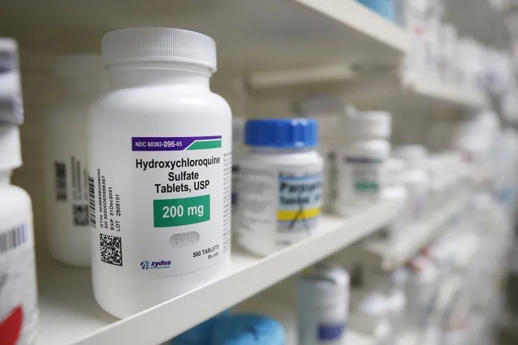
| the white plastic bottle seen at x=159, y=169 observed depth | 0.271 m. |
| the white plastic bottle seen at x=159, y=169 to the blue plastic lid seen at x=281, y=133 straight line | 0.111 m. |
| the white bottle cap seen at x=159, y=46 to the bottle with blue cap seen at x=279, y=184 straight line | 0.122 m. |
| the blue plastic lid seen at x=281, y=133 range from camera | 0.359 m. |
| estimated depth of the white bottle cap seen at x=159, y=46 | 0.275 m. |
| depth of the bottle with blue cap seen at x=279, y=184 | 0.356 m. |
